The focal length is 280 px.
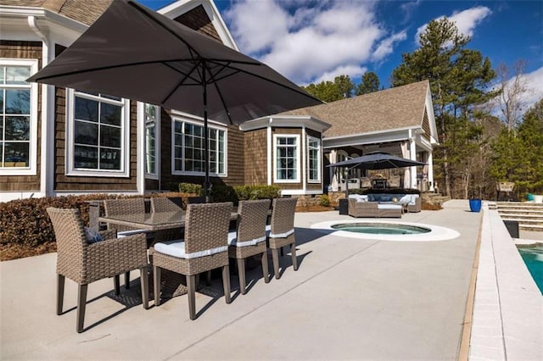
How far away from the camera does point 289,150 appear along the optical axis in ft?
40.0

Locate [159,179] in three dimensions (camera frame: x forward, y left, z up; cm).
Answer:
(838, 332, 4)

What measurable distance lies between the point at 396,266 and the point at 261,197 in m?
7.03

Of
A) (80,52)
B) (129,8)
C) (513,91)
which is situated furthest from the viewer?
(513,91)

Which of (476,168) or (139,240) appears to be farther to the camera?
(476,168)

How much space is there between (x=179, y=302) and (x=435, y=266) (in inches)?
132

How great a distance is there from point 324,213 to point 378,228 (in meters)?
3.08

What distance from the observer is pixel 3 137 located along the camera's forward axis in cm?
545

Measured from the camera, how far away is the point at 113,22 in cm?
235

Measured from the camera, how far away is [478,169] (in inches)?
781

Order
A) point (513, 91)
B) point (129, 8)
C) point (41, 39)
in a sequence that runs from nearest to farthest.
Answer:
1. point (129, 8)
2. point (41, 39)
3. point (513, 91)

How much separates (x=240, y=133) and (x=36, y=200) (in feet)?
26.8

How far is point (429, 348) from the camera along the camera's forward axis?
1.97 m

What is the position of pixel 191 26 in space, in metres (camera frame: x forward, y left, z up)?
(9.49, 2.68, 5.15)

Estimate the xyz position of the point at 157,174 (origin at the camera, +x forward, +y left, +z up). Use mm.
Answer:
(8273, 3329, 161)

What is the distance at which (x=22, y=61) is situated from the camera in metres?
5.57

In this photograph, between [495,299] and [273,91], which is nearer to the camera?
[495,299]

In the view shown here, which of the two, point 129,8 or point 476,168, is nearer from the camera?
point 129,8

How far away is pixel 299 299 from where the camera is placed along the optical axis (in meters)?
2.81

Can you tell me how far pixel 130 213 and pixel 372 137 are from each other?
1291cm

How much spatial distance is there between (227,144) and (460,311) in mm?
9852

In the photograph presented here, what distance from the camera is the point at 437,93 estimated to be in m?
22.3

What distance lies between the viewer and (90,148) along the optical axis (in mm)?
6207
